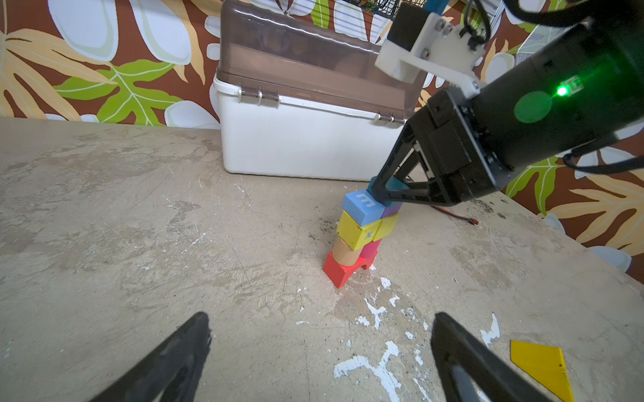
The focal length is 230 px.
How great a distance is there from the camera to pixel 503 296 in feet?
1.040

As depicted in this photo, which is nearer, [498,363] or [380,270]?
[498,363]

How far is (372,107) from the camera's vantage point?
367mm

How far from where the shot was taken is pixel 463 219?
45.0 centimetres

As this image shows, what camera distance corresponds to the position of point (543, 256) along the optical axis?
1.391 ft

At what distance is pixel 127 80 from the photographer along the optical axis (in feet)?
1.386

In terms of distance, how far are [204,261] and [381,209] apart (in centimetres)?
19.6

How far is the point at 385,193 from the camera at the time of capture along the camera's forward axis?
8.28 inches

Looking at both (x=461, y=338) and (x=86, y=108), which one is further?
(x=86, y=108)

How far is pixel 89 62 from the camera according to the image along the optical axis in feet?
1.274

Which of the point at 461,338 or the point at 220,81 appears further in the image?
the point at 220,81

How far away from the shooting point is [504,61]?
65.8 cm

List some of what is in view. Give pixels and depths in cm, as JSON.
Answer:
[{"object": "tower", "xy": [362, 229], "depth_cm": 21.4}]

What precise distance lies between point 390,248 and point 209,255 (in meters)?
0.244

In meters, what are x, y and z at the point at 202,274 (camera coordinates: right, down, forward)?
(-0.123, 0.074, 0.234)

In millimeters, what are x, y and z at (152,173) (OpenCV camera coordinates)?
(-250, -34, 336)

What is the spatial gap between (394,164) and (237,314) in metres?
0.193

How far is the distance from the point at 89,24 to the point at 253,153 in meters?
0.332
